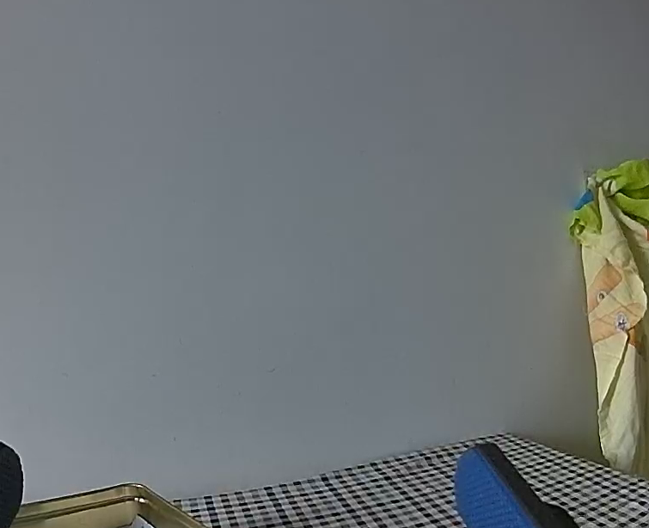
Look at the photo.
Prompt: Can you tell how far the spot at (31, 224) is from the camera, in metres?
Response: 0.372 metres

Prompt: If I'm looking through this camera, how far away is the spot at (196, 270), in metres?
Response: 0.429 metres

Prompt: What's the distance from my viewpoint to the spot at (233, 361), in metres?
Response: 0.439 metres

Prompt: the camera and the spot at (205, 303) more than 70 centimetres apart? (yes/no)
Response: No

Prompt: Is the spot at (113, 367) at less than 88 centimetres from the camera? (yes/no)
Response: Yes

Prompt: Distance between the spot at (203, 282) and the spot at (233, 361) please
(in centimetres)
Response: 7.2 centimetres

